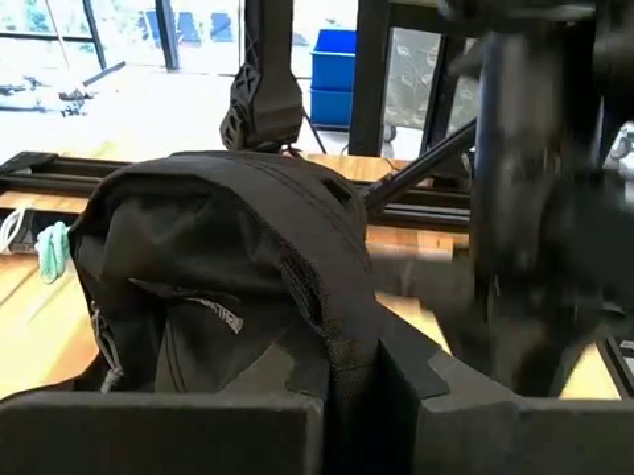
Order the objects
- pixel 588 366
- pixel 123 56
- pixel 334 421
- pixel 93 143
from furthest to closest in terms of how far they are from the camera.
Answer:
1. pixel 123 56
2. pixel 93 143
3. pixel 588 366
4. pixel 334 421

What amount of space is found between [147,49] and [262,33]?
322.0 centimetres

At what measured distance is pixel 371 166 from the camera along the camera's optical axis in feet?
2.256

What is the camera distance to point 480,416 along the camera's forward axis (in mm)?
41

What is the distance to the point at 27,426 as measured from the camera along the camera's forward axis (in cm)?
3.4

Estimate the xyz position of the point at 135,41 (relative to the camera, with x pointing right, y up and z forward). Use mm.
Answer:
(-1342, 1448, 3111)

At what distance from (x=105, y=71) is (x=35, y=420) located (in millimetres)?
3709

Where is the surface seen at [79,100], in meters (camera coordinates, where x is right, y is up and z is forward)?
(-1.575, 0.907, 2.782)

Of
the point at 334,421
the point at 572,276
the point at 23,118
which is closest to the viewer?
the point at 334,421

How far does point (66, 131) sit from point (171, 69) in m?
1.058

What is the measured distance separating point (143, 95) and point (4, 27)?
3.877 feet

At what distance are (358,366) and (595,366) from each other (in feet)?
1.352

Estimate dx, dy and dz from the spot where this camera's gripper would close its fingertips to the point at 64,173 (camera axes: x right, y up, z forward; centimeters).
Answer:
(-37.7, 11.4, 50.2)

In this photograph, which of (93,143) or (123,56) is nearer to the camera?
(93,143)

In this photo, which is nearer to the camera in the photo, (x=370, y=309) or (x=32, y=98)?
(x=370, y=309)

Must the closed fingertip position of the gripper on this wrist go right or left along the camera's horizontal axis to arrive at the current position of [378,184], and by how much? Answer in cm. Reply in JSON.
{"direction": "right", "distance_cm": 6.9}

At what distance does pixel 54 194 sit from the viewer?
0.577 metres

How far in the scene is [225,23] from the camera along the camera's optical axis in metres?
3.030

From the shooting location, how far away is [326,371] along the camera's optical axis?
0.067m

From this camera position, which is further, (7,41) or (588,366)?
(7,41)

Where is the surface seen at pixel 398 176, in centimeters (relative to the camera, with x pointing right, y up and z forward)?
(9.8, 7.4, 52.2)

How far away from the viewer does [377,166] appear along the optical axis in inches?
27.11

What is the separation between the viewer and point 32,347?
38.3cm

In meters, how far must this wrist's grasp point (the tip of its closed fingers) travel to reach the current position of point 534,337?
0.104

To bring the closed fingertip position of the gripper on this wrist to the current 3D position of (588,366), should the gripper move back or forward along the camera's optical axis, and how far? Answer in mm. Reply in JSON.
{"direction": "forward", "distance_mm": 282}

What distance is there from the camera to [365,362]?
0.076 m

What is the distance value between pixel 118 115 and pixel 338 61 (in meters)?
1.406
